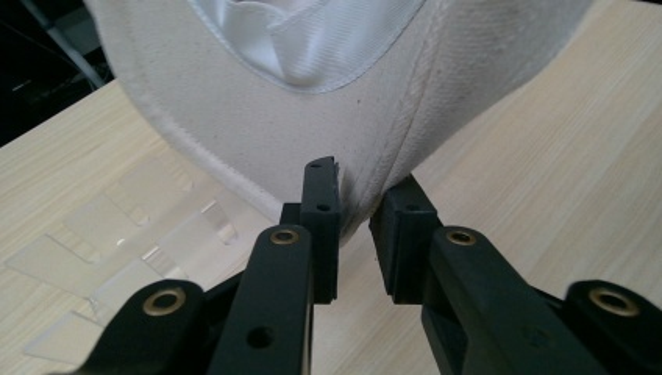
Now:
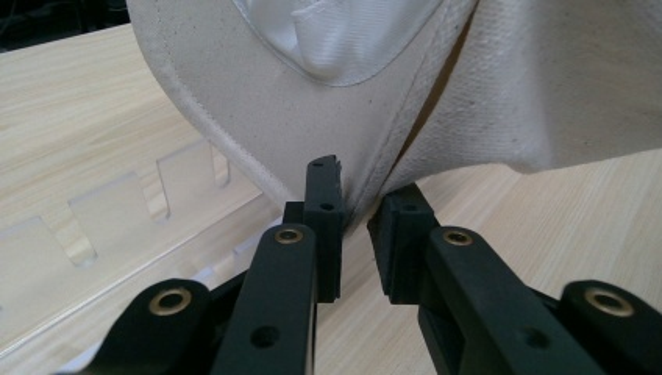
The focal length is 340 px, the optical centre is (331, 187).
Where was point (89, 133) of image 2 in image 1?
[149, 139]
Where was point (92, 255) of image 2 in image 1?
[148, 219]
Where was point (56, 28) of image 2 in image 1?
hidden
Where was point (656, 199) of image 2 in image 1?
out of view
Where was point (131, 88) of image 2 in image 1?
hidden
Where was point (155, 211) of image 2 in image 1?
[182, 185]
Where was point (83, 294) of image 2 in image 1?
[150, 247]
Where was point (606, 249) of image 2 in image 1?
[599, 159]
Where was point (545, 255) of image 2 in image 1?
[526, 175]
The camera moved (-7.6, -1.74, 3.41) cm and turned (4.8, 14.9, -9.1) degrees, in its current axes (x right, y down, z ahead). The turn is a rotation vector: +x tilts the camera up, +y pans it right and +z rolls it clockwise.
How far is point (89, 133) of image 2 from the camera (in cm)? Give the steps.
Match in image 1: (149, 139)
Lens distortion: small
With the camera's turn undone = (149, 139) rotated by (-4.8, -14.9, 9.1) degrees = (28, 120)
Shift in x = 28 - 89 = -61 px
Pixels from centre = 28 - 331 = -303 px
Depth = (focal length · move right - pixels from centre · move ahead) / shift = (340 · (-7.6) - (-303) · 3.41) / (-61) = (-2584 - (-1033.23)) / (-61) = -1550.77 / (-61) = 25.4 cm
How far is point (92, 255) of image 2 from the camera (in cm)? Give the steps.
Match in image 1: (148, 219)
Lens distortion: small
With the camera's turn undone = (148, 219) rotated by (-4.8, -14.9, 9.1) degrees = (3, 214)
Shift in x = 3 - 92 = -89 px
Pixels from centre = 3 - 331 = -328 px
Depth = (focal length · move right - pixels from centre · move ahead) / shift = (340 · (-7.6) - (-328) · 3.41) / (-89) = (-2584 - (-1118.48)) / (-89) = -1465.52 / (-89) = 16.5 cm
